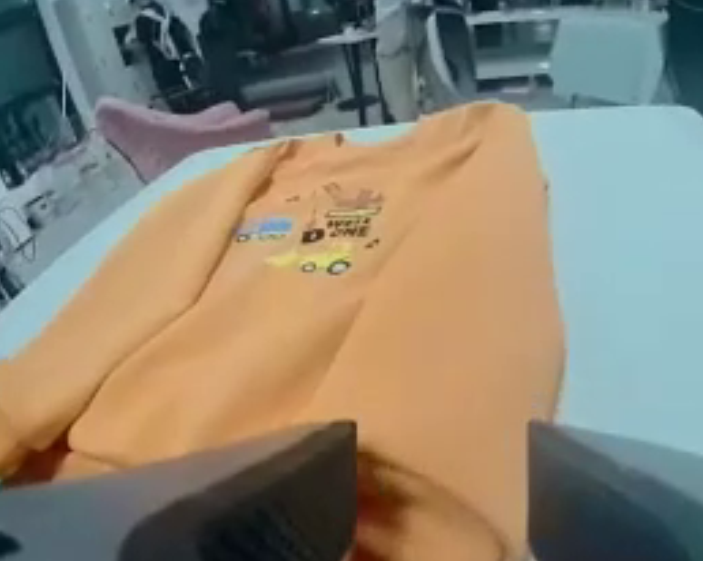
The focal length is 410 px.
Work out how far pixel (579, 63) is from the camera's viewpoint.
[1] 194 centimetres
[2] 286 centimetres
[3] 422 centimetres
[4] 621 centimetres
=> 1
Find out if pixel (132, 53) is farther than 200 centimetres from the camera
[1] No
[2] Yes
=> 2
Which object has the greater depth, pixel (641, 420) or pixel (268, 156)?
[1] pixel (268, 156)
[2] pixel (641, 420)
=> 1
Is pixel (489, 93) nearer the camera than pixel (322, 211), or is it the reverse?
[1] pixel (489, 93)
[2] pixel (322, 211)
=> 2
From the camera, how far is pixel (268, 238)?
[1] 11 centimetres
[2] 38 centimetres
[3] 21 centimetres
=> 2
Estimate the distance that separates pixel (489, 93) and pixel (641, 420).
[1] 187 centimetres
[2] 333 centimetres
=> 2
